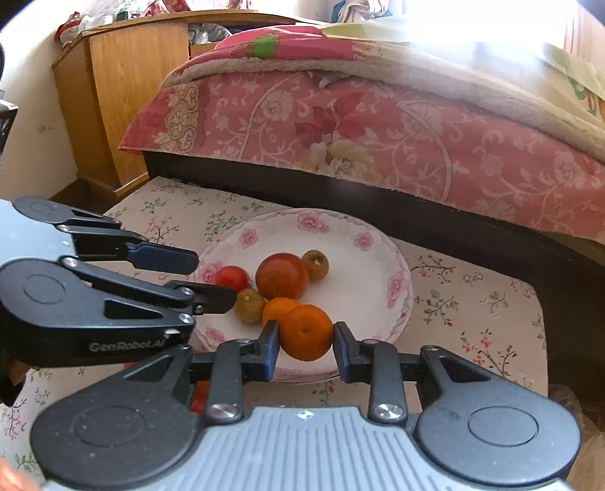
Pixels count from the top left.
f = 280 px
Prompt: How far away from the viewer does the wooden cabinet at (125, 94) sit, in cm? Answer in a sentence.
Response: The scene depth at the wooden cabinet at (125, 94) is 57.7 cm.

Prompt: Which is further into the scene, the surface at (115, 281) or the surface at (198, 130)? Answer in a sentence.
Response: Between the surface at (115, 281) and the surface at (198, 130), the object deeper in the scene is the surface at (198, 130).

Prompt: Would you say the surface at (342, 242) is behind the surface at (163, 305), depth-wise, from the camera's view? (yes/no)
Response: Yes

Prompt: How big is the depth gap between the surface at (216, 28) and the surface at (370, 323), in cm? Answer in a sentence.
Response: The range offset of the surface at (216, 28) beyond the surface at (370, 323) is 51.3 cm.

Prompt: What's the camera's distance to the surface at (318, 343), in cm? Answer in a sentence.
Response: In this image, the depth of the surface at (318, 343) is roughly 13.2 cm.

